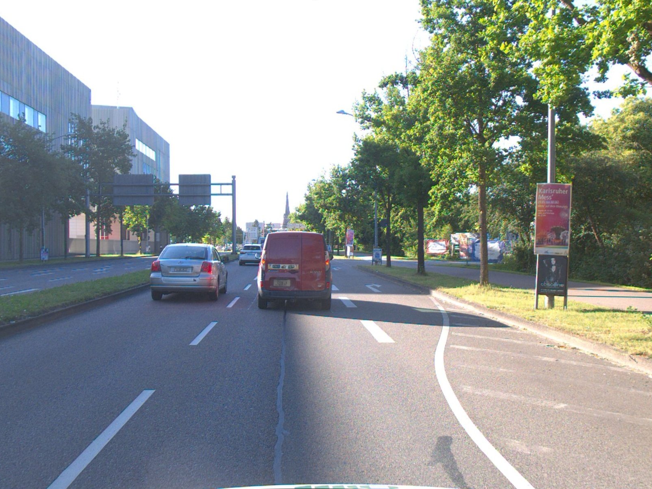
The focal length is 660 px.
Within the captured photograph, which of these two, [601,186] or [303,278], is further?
[601,186]

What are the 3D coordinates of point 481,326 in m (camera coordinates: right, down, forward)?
(2.95, 1.47, 12.51)

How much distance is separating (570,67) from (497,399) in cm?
465

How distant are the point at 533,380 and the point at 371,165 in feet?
81.4

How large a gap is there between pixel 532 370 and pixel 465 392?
1.60 metres

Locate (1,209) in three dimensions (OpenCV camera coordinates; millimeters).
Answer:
(-22493, -2321, 45198)

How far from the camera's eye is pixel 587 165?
27990 millimetres

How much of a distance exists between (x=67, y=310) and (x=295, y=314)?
15.3 feet

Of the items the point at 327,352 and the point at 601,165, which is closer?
the point at 327,352

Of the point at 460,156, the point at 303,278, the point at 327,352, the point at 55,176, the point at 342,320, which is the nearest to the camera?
the point at 327,352

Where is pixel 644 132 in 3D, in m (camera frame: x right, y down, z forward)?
(14.97, -5.02, 31.28)

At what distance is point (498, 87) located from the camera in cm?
1790

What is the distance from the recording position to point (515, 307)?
14.8m

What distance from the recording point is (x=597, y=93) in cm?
1863

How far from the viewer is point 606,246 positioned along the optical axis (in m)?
28.6

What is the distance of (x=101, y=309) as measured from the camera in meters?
14.7

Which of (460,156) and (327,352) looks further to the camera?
(460,156)

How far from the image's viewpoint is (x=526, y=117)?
18.1m

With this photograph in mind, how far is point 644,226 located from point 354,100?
1299 centimetres

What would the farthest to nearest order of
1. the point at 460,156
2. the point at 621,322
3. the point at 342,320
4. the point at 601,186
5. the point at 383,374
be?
the point at 601,186, the point at 460,156, the point at 342,320, the point at 621,322, the point at 383,374

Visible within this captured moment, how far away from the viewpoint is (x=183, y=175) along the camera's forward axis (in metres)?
66.6

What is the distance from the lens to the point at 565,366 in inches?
332

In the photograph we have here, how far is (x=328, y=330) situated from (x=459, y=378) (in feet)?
14.3
